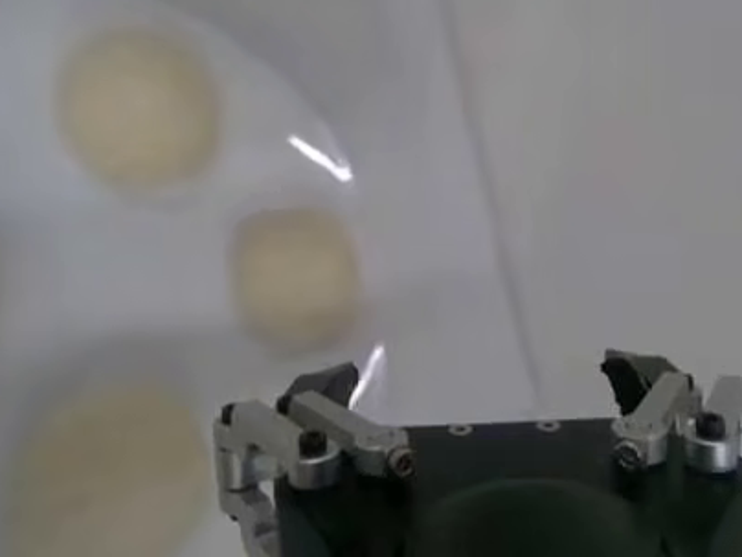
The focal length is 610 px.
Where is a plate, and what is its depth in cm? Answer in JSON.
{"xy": [8, 219], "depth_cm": 27.8}
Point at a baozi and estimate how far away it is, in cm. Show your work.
Location: (294, 274)
Endpoints: (295, 210), (295, 346)
Apparent size = 346 - 210 = 136 px
Physical size ~ 8.9 cm
Depth = focal length * physical size / apparent size = 610 * 8.9 / 136 = 39.9 cm
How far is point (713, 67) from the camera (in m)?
0.434
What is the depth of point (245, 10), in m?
0.422
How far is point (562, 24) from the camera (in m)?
0.515
